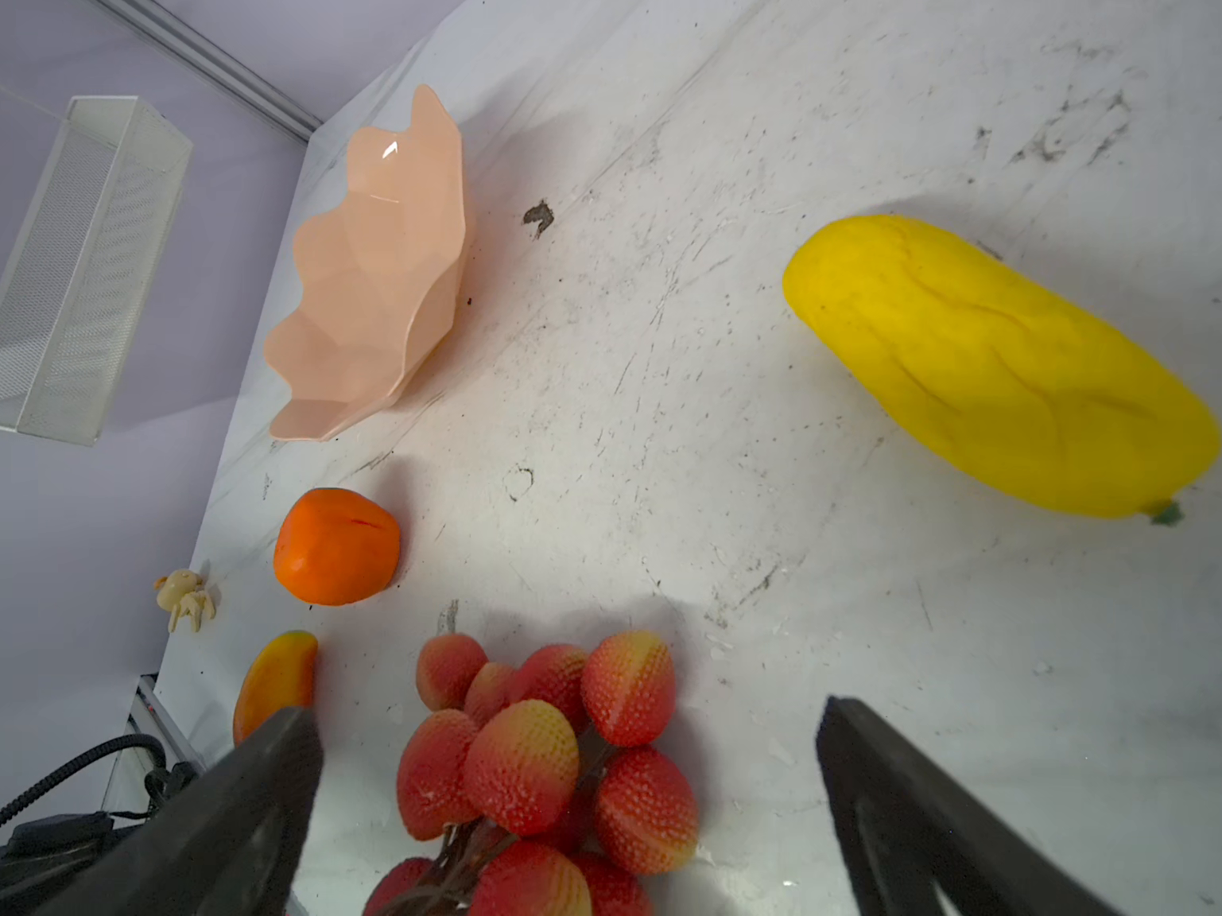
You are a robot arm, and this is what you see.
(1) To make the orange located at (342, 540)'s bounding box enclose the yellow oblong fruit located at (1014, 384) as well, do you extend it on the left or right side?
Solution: right
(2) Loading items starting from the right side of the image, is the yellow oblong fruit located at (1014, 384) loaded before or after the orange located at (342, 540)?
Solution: before
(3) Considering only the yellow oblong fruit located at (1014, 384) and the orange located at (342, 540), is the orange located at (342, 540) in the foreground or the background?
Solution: the background
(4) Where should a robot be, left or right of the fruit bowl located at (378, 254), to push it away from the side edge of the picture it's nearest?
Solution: left
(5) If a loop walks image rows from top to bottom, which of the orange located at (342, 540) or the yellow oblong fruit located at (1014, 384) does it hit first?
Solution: the yellow oblong fruit
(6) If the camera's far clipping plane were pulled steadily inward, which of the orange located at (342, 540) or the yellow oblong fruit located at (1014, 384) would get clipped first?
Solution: the orange
